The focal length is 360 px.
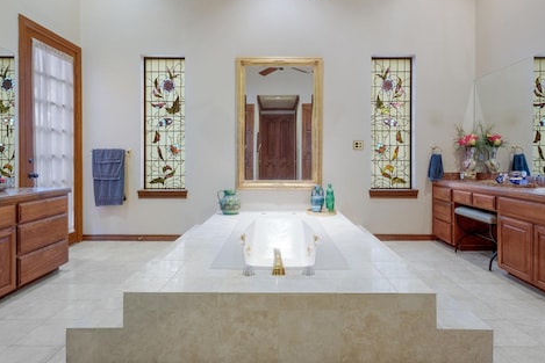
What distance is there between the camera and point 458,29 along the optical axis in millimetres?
4151

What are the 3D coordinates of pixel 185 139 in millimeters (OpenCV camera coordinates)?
(-1046, -509, 4274)

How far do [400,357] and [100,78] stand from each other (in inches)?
166

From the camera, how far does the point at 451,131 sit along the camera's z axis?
165 inches

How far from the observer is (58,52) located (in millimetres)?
3844

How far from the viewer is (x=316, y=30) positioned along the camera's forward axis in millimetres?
4143

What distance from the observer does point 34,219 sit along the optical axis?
9.28 feet

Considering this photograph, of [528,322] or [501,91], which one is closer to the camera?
[528,322]

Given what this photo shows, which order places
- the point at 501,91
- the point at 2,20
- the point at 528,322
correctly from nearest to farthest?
the point at 528,322, the point at 2,20, the point at 501,91

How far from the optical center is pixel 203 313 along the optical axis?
1.74 metres

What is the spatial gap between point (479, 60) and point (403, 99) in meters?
0.94

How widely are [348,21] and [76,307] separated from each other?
3926mm

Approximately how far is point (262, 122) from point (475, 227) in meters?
2.66

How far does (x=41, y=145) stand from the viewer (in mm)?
3615

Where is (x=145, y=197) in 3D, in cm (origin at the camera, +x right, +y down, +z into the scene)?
(-152, 19, 431)

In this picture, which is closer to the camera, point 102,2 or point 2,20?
point 2,20

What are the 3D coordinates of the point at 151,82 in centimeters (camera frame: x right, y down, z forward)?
(-148, -121, 433)

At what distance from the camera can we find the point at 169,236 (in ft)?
14.2

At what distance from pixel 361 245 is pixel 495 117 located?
8.03ft

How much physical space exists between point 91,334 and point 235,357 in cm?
70

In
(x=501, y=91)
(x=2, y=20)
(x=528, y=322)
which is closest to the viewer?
(x=528, y=322)

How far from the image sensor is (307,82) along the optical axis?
4205mm

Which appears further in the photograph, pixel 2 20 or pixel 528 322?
pixel 2 20
